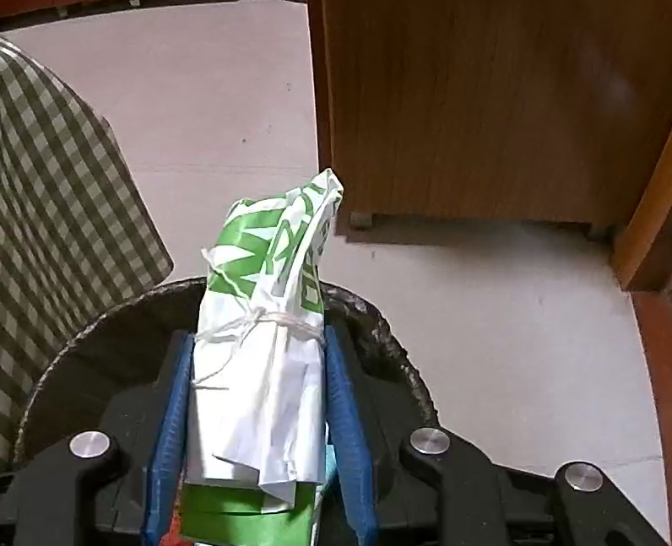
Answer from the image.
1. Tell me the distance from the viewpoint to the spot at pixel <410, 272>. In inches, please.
The camera sees the spot at pixel <410, 272> at a depth of 34.3 in.
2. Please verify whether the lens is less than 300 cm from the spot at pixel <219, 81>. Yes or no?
yes
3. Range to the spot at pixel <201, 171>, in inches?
The spot at pixel <201, 171> sits 41.4 in from the camera.
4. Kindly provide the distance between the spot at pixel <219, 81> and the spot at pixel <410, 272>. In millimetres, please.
The direct distance between the spot at pixel <219, 81> and the spot at pixel <410, 272> works out to 772 mm.
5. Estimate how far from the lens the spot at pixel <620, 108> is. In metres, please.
The spot at pixel <620, 108> appears at a camera distance of 0.643 m.
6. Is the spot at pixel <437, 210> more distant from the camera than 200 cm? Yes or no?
no
